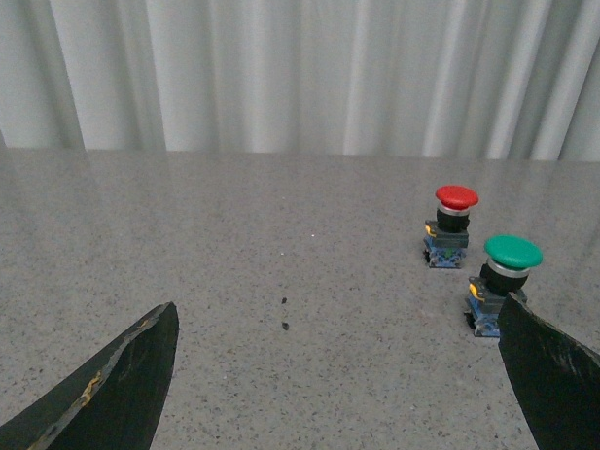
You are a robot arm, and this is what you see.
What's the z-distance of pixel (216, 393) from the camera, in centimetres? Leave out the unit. 25
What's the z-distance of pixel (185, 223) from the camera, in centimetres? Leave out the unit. 46
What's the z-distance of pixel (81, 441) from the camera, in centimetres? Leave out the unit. 6
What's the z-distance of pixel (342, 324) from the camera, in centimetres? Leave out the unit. 31
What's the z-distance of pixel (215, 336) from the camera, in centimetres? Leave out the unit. 30
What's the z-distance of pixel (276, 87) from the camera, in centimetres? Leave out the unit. 65
